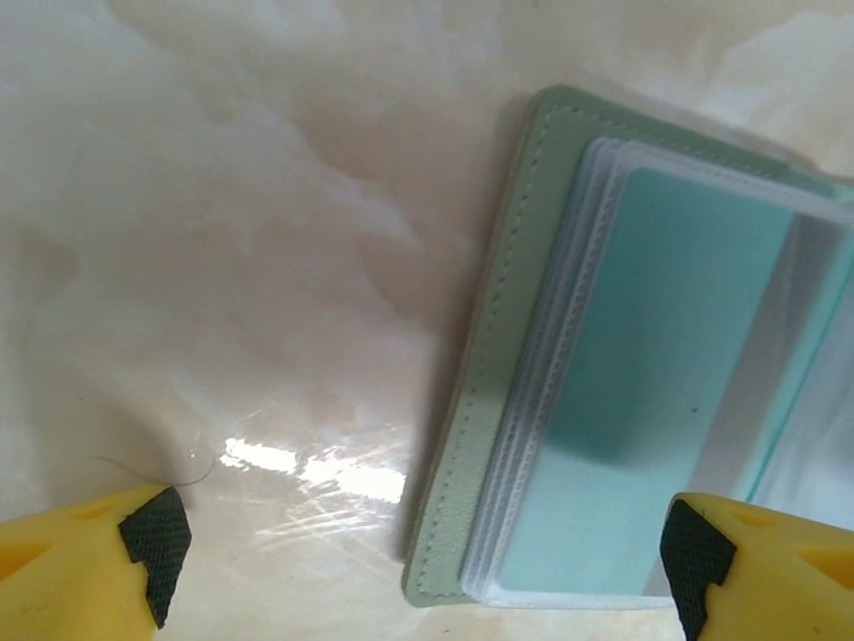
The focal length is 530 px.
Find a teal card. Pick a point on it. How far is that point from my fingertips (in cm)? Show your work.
Where the fingertips would meet: pixel (422, 516), depth ≈ 9.4 cm
Teal card: pixel (667, 334), depth ≈ 10.2 cm
Forward = object depth − fingertip depth = 10.2 − 9.4 = 0.8 cm
Right of the fingertips ≈ 4.8 cm
Down from the fingertips ≈ -3.2 cm
Total distance = √(forward² + right² + down²) = √(0.8² + 4.8² + (-3.2)²) = 5.8 cm
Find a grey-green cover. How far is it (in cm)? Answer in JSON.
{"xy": [489, 347], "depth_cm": 10.2}
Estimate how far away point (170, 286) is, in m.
0.09
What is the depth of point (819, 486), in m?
0.13
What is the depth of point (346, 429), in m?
0.10
